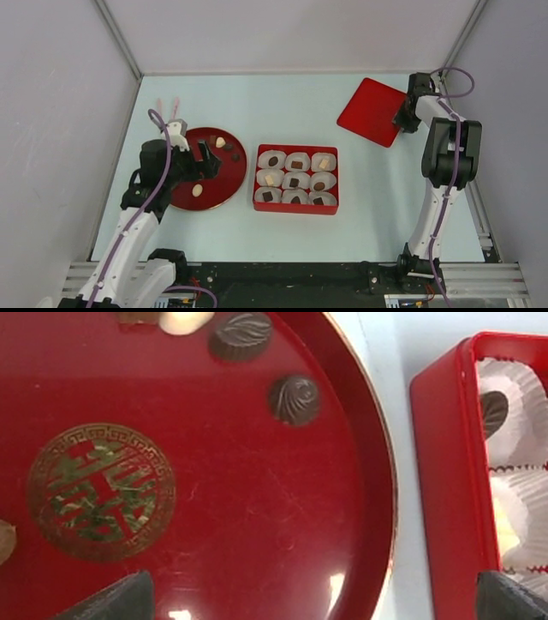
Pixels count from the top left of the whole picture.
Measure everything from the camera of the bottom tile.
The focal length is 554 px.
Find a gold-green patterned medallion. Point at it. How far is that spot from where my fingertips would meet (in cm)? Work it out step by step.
Where the fingertips would meet: at (311, 585), depth: about 14.9 cm
Gold-green patterned medallion: at (99, 490), depth: about 27.3 cm
Ahead = object depth - fingertip depth = 27.3 - 14.9 = 12.4 cm
Right of the fingertips: about -10.7 cm
Down from the fingertips: about -3.2 cm
Total distance = sqrt(ahead^2 + right^2 + down^2) = sqrt(12.4^2 + (-10.7)^2 + (-3.2)^2) = 16.7 cm
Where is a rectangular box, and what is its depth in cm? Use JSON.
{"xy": [444, 530], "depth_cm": 31.2}
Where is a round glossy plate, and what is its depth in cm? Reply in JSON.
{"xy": [285, 544], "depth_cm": 30.0}
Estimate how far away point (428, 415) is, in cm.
32.3
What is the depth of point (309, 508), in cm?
30.7
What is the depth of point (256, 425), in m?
0.304
